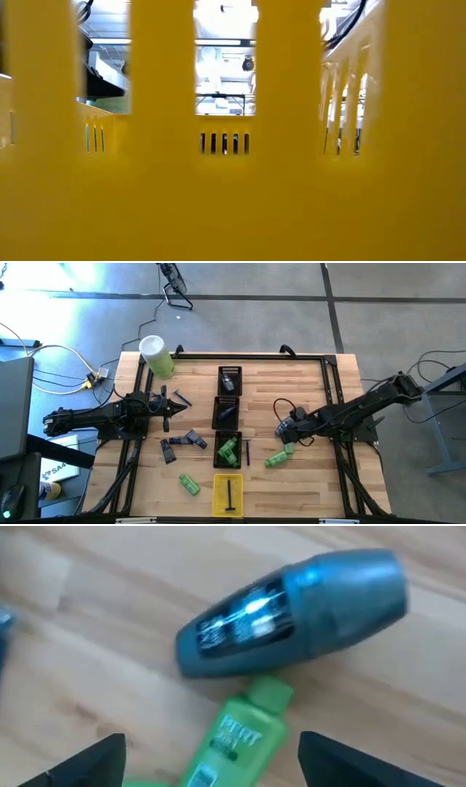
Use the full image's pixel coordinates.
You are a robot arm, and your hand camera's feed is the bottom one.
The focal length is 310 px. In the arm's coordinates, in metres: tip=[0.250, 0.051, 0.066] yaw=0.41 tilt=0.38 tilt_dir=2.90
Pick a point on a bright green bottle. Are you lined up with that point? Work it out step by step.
Bright green bottle: at (232, 759)
Going straight down, the gripper lands at: (241, 713)
Error right in the picture ≈ -0.004 m
Error up in the picture ≈ -0.024 m
Picture right, in the arm's axes = (cos(yaw), sin(yaw)) = (cos(0.41), sin(0.41)) = (0.917, 0.399)
Picture up, in the arm's axes = (-sin(yaw), cos(yaw)) = (-0.399, 0.917)
Move = error right · picture right + error up · picture up = -0.004 · (0.917, 0.399) + (-0.024) · (-0.399, 0.917) = (0.006, -0.024) m
Target = tip + move = (0.250, 0.051) + (0.006, -0.024) = (0.256, 0.027) m
Distance to move = √(0.006² + (-0.024)²) = 0.025 m
Lined up (within 0.02 m)? 0.025 ≥ 0.02, so no
